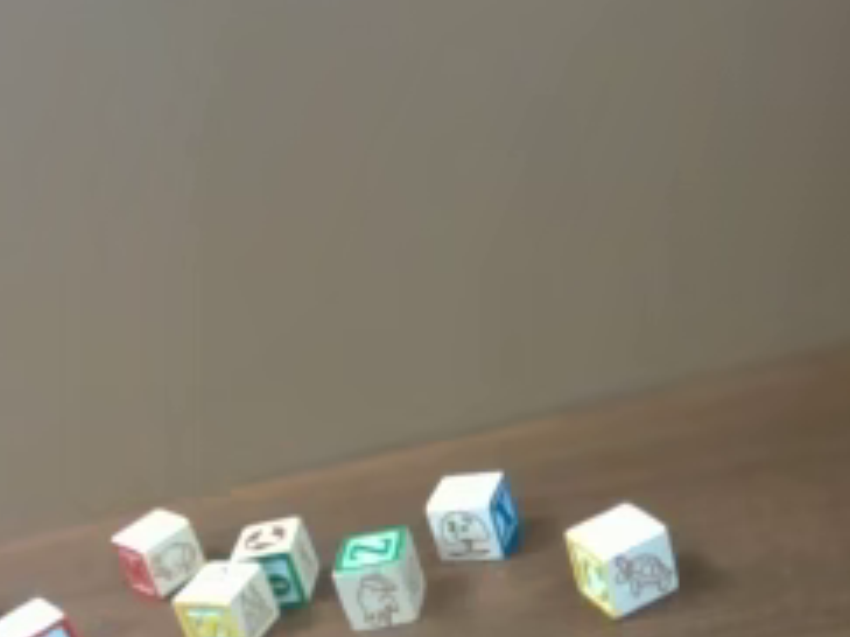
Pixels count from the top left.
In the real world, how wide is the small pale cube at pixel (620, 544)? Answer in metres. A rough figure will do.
That'd be about 0.04 m.
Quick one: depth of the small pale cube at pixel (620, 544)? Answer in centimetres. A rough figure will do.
The depth is 44 cm.
